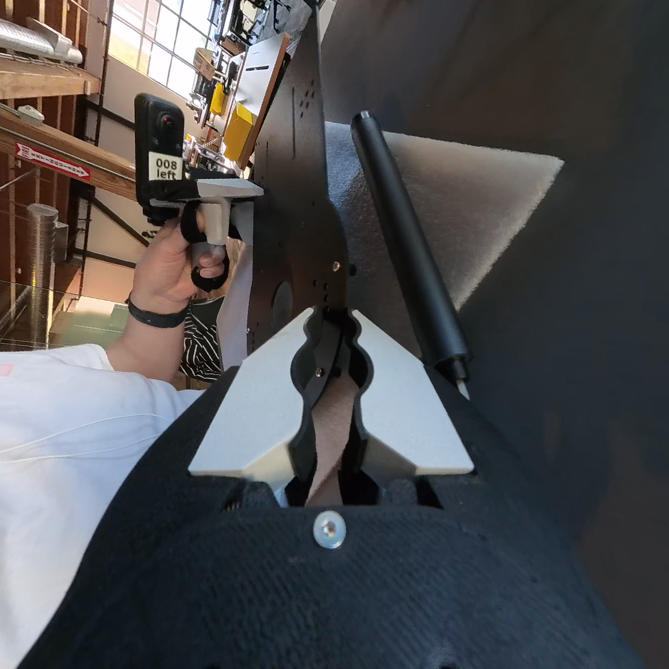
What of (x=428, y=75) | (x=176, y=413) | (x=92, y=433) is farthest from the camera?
(x=176, y=413)

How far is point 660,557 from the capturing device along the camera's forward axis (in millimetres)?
63

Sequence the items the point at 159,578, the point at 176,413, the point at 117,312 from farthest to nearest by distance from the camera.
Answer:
the point at 117,312, the point at 176,413, the point at 159,578

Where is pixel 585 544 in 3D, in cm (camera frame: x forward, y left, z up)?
(7.2, -6.5, -5.4)

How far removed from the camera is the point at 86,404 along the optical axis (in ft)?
0.900

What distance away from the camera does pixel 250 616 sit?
41 millimetres

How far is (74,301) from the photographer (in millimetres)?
3131

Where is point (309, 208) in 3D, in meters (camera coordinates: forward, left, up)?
(0.175, 0.015, 0.079)

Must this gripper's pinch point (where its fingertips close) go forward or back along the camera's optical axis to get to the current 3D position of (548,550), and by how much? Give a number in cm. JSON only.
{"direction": "back", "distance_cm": 10.2}

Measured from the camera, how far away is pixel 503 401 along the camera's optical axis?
3.70 inches

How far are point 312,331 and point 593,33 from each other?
139 millimetres

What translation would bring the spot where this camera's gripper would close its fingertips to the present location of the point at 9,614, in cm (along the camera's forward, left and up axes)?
(0.2, 17.8, -16.8)

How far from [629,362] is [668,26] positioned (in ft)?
0.308

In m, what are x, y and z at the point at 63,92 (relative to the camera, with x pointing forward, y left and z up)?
(4.526, 4.363, 3.908)

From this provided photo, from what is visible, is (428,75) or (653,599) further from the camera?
(428,75)

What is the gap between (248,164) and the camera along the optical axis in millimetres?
2299

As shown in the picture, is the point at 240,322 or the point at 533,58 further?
the point at 240,322

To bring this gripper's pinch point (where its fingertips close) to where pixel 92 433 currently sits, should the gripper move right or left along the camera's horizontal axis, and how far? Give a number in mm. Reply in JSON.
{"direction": "left", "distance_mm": 218}

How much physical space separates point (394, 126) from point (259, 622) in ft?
0.699

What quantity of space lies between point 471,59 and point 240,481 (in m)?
0.193

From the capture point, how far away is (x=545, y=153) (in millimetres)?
97

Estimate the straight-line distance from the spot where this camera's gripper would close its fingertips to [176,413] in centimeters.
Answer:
25.7

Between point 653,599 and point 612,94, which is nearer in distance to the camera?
point 653,599

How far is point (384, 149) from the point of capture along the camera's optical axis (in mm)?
144

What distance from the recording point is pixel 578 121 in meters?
0.091

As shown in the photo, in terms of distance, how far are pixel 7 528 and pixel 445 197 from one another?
322mm

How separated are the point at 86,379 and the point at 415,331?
1.155 feet
